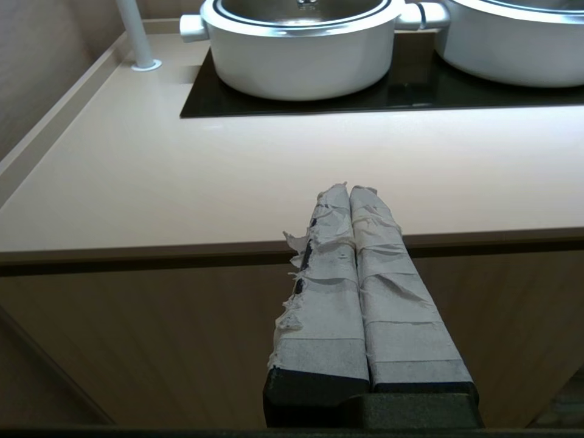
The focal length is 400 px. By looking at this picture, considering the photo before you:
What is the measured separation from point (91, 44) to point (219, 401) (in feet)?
2.477

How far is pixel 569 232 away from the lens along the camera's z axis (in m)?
0.419

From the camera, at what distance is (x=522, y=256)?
0.438 meters

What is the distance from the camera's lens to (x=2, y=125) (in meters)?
0.592

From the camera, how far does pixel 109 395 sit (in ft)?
2.269

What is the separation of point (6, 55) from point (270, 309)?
0.536 meters

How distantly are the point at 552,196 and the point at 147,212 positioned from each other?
48.1 cm

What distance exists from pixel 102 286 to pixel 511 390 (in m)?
0.686

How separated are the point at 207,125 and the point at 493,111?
1.476 ft

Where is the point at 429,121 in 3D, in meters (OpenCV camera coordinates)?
(0.213, -0.150, 0.598)

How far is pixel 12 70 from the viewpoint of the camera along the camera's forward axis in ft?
2.016

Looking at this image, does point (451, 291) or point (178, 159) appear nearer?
point (451, 291)

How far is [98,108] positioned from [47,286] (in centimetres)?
33.3

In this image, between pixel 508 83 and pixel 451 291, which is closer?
pixel 451 291

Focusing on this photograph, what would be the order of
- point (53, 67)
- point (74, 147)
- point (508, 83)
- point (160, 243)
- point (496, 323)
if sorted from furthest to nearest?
point (53, 67), point (508, 83), point (74, 147), point (496, 323), point (160, 243)

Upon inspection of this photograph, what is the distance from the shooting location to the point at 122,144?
59.4 centimetres

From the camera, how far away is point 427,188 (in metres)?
0.479

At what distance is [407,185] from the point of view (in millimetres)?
486

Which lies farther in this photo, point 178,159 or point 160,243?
point 178,159

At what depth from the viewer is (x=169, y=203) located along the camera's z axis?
486 millimetres

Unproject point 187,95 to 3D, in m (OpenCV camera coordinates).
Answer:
(-0.181, -0.216, 0.706)

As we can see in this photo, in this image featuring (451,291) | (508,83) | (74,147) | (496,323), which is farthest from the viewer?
(508,83)

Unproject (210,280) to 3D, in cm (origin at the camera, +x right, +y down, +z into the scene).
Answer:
(-9.4, 7.2, 46.9)
